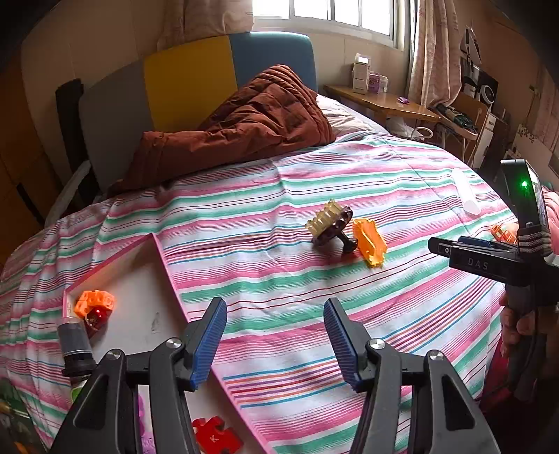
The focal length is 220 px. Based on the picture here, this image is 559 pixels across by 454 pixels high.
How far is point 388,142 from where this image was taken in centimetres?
47.7

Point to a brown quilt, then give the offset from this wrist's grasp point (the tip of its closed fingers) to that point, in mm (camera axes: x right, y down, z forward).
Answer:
(244, 121), offset (-65, -299, 277)

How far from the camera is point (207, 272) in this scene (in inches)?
9.89

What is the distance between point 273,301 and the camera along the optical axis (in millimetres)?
228

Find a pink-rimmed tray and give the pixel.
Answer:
[167,265]

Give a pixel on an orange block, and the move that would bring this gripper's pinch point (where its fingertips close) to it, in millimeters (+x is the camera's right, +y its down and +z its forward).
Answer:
[94,303], offset (-229, 41, 64)

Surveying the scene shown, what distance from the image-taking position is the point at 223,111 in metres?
0.526

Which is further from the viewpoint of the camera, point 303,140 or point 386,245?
point 303,140

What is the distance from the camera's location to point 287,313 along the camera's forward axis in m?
0.218

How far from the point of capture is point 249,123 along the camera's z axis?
15.45 inches

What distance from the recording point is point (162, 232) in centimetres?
30.3

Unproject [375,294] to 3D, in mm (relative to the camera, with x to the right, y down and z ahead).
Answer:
(117, 59, 228)

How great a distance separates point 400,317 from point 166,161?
1.427 ft

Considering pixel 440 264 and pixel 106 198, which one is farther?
pixel 106 198

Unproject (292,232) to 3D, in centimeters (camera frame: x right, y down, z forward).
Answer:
(2.5, -1.5, 29.2)

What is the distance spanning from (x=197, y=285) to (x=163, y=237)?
113 mm

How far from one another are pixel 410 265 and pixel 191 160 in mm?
398

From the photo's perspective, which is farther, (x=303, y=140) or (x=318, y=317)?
(x=303, y=140)

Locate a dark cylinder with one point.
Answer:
(74, 344)

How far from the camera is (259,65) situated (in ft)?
2.181

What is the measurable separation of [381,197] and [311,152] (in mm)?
170
